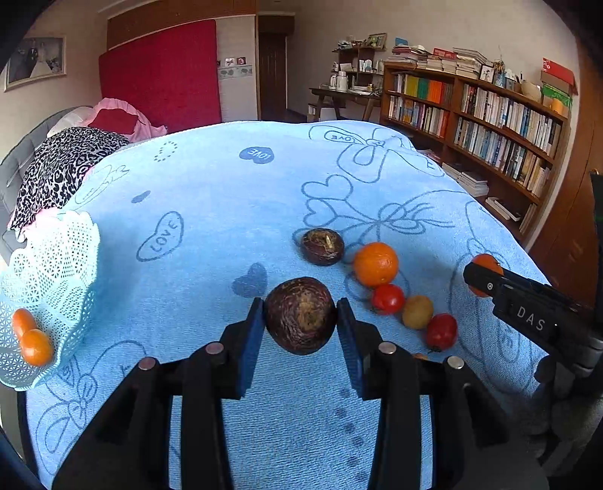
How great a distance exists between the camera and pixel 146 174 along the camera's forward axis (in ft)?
1.122

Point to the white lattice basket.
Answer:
(52, 271)

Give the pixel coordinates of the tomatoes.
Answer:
(388,298)

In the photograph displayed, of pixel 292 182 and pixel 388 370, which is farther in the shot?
pixel 292 182

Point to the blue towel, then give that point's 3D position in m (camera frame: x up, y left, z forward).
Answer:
(211, 210), at (0.044, 0.107, 0.267)

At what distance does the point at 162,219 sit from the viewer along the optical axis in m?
0.254

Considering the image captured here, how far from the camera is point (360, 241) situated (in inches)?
9.22

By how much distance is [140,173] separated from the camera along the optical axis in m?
0.346

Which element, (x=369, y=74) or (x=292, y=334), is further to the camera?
(x=369, y=74)

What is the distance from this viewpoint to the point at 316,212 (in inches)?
10.59

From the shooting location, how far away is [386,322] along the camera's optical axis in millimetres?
168

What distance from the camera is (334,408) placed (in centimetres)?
12.1

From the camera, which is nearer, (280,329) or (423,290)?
(280,329)

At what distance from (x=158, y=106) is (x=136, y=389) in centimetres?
359.2

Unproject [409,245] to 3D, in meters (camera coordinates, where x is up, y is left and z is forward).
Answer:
(0.002, -0.120, 0.232)

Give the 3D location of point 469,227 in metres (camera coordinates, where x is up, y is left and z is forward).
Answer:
(0.028, -0.241, 0.262)

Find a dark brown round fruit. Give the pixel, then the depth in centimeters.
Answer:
(300, 316), 10.9 centimeters

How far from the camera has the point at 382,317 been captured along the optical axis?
0.564 ft

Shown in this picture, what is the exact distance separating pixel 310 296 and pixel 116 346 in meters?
0.171

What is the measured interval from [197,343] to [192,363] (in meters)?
0.101

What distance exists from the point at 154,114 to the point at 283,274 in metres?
3.510
